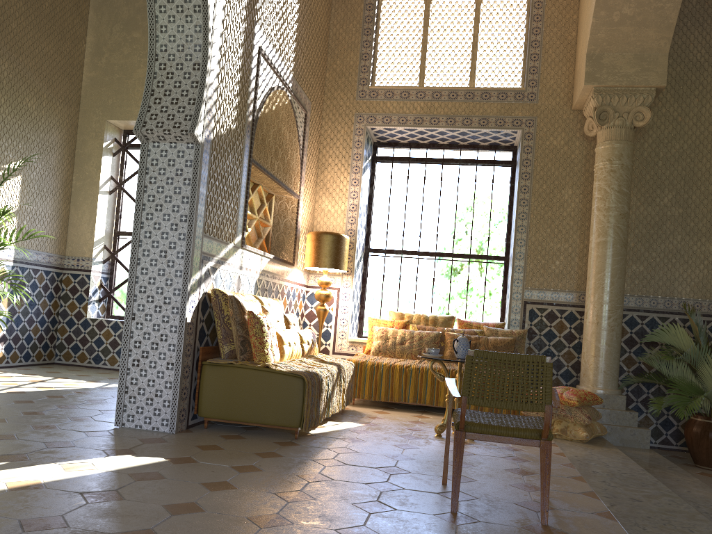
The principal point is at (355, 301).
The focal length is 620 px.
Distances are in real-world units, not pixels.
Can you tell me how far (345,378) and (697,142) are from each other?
7.22 m

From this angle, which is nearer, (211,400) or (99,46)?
(211,400)

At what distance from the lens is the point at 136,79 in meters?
12.3

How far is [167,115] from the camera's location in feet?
21.5

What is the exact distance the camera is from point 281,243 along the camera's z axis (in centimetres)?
1018

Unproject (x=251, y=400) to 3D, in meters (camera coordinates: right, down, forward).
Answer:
(-1.15, 1.08, 6.74)

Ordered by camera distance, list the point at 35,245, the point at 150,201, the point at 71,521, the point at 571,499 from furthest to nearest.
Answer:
the point at 35,245 → the point at 150,201 → the point at 571,499 → the point at 71,521

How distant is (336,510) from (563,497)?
2091 millimetres

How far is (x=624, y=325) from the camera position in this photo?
10466 millimetres

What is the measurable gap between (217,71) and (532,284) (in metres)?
6.46

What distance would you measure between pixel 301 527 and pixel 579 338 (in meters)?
7.91

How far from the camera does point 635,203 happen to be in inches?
414

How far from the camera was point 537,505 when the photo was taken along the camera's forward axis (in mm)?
4892

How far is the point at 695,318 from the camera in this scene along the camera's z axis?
404 inches

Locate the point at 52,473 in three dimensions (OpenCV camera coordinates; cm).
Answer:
(-231, 131, 469)

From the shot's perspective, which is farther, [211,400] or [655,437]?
[655,437]

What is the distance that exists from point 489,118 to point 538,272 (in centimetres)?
290

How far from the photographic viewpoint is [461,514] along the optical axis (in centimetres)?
449

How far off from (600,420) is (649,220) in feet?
11.8

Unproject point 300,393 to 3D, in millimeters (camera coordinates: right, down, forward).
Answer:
(-606, 1001, 6660)

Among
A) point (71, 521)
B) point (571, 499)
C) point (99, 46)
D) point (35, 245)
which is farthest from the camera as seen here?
point (99, 46)

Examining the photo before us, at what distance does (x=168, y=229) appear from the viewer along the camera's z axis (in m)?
6.61

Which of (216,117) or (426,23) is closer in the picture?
(216,117)
